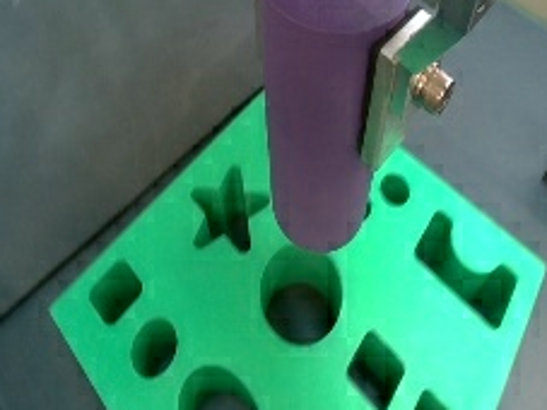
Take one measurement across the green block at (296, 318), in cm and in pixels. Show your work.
True size ≈ 24.7 cm
Edges: (108, 248), (499, 394)
Size in pixels = sqrt((499 - 108)^2 + (394 - 248)^2) = 417 px
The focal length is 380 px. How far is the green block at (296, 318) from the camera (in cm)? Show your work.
Distance from the camera = focal length * true size / size in pixels = 380 * 24.7 / 417 = 22.5 cm
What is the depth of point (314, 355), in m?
0.22
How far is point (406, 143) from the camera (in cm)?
35.9
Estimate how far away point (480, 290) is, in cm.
26.5
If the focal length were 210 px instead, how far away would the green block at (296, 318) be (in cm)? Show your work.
Distance from the camera = focal length * true size / size in pixels = 210 * 24.7 / 417 = 12.4 cm
